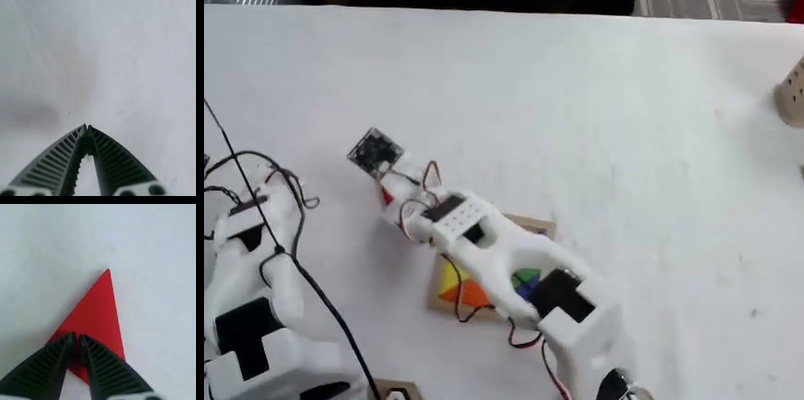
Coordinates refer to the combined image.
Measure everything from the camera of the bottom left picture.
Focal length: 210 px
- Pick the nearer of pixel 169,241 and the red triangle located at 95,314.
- Weighing pixel 169,241 against the red triangle located at 95,314 for camera distance, the nearer is the red triangle located at 95,314.
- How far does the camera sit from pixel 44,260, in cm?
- In this image, the depth of pixel 44,260 is roughly 14.7 cm.
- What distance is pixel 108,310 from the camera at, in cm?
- In camera coordinates, pixel 108,310 has a depth of 14.1 cm.
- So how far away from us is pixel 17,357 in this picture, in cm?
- In camera coordinates, pixel 17,357 has a depth of 13.3 cm.
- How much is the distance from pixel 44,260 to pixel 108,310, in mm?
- The estimated distance from pixel 108,310 to pixel 44,260 is 58 mm.
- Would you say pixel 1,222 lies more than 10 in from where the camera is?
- no
